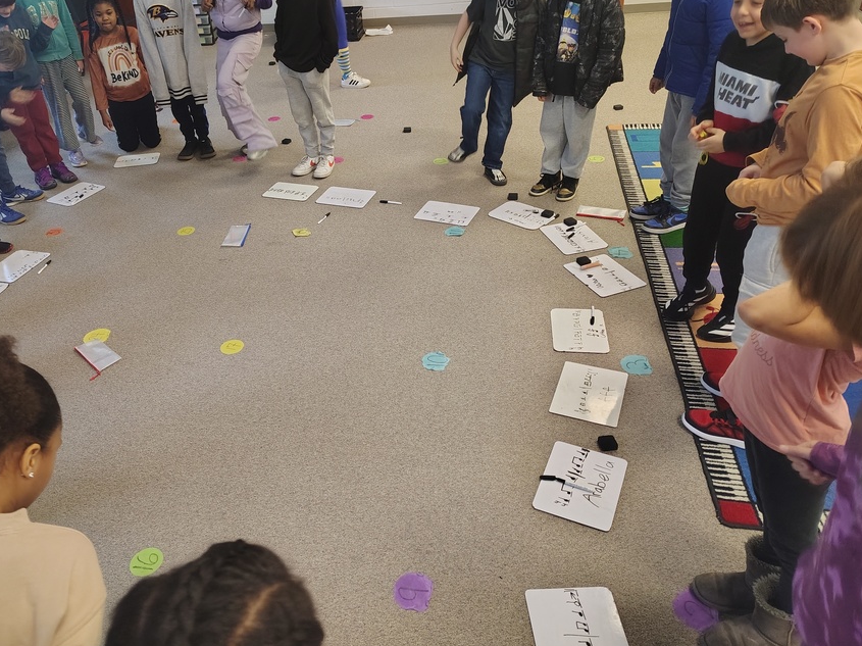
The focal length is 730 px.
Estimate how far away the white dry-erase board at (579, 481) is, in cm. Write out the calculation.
Edges: (540, 475), (619, 499)
Physical size ≈ 27.0 cm
Size in pixels = √((619 - 540)² + (499 - 475)²) = 83 px
Depth = focal length · physical size / size in pixels = 730 · 27.0 / 83 = 237.5 cm
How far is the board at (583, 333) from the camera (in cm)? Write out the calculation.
Edges: (551, 330), (606, 331)
Physical size ≈ 23.2 cm
Size in pixels = √((606 - 551)² + (331 - 330)²) = 55 px
Depth = focal length · physical size / size in pixels = 730 · 23.2 / 55 = 307.9 cm
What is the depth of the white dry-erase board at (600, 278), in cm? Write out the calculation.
Edges: (564, 265), (646, 284)
Physical size ≈ 38.8 cm
Size in pixels = √((646 - 564)² + (284 - 265)²) = 84 px
Depth = focal length · physical size / size in pixels = 730 · 38.8 / 84 = 337.2 cm
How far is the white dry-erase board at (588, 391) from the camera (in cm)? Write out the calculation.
Edges: (556, 387), (622, 403)
Physical size ≈ 25.3 cm
Size in pixels = √((622 - 556)² + (403 - 387)²) = 68 px
Depth = focal length · physical size / size in pixels = 730 · 25.3 / 68 = 271.6 cm
